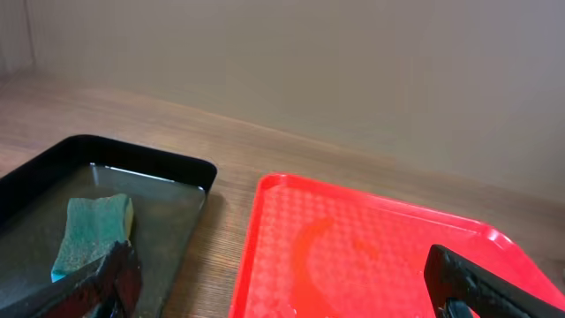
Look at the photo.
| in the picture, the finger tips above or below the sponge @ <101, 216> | below |
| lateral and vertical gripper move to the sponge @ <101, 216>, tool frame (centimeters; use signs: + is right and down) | [-17.3, 9.6] |
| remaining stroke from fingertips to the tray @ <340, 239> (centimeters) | 21.4 |
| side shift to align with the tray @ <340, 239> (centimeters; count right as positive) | 7.4 |
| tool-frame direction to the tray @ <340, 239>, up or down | down |
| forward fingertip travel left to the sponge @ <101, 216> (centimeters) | 14.8 |
